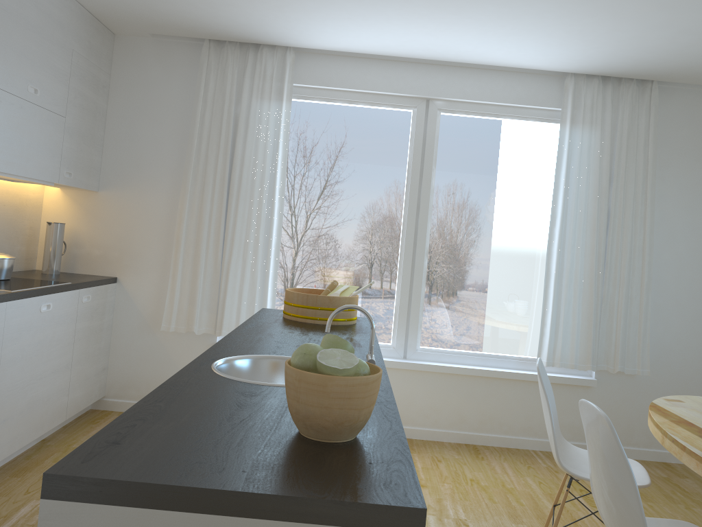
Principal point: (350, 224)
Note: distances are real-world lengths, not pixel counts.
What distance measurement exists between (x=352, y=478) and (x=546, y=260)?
3.61m

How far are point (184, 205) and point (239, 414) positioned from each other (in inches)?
124

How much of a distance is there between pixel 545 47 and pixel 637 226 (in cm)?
147

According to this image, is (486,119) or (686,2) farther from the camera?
(486,119)

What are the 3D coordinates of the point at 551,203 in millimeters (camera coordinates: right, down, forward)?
(1483, -161, 4489)

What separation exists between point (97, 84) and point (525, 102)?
3.04 m

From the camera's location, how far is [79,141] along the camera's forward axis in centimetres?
401

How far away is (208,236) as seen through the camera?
4.30 metres

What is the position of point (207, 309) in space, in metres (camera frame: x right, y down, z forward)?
(-1.01, 0.59, 4.28)

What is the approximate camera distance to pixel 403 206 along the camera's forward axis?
4485 millimetres

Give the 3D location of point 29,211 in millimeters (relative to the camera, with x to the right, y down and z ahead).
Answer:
(-2233, -98, 4218)

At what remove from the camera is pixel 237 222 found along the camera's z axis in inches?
168

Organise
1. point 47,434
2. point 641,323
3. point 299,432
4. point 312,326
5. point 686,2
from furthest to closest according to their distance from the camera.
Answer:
1. point 641,323
2. point 47,434
3. point 686,2
4. point 312,326
5. point 299,432

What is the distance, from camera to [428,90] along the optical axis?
14.5ft

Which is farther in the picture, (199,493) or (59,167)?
(59,167)

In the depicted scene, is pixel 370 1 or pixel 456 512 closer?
pixel 456 512

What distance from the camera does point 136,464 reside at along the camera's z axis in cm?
101

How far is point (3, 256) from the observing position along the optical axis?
3.47m

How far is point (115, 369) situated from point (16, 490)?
4.67 feet

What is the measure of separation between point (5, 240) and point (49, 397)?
1125 mm

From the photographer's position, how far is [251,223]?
4282 millimetres

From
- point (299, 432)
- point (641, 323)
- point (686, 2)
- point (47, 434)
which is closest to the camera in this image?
point (299, 432)

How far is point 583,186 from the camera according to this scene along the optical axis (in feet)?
14.1
